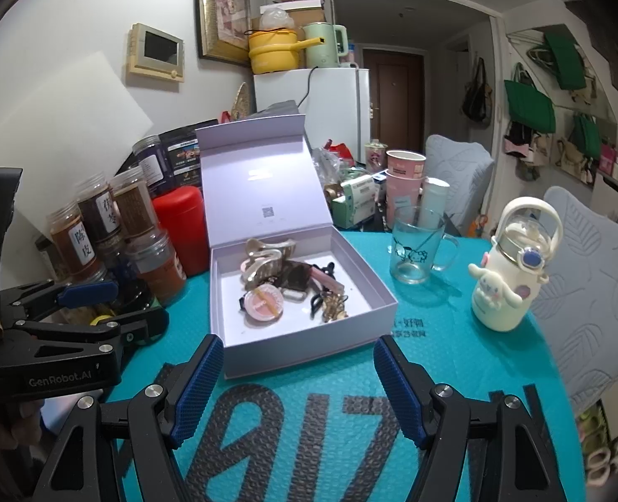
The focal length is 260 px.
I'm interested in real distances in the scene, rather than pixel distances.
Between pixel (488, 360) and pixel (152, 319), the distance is 37.7 cm.
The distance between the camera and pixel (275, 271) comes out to 40.1 cm.
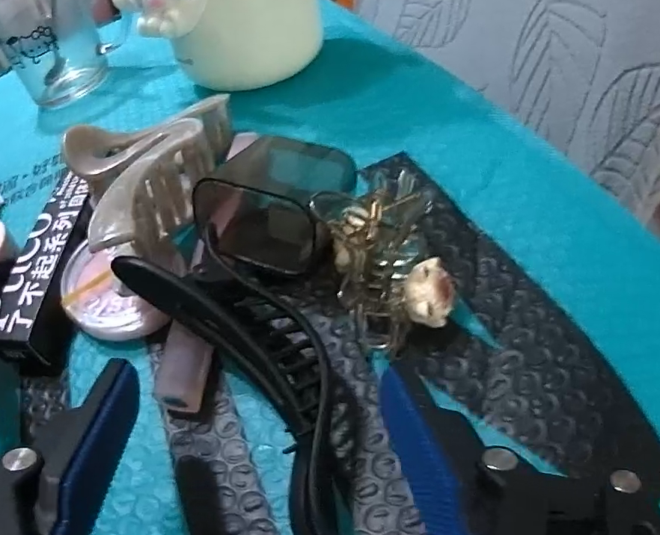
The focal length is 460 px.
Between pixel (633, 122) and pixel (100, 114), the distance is 34.3 cm.
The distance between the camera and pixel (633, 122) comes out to 21.9 cm.
